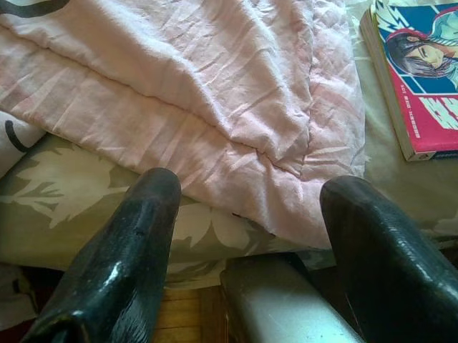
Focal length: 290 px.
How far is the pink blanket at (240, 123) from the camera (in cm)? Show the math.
Real span ≈ 23.9 cm
Edge pixels: (33, 123), (363, 123)
Span in the image = 363 - 33 = 330 px
Depth = focal length × real span / span in the image = 290 × 23.9 / 330 = 21.0 cm
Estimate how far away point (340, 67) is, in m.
0.23
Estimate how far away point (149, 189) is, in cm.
8.1
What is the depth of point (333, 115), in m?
0.21
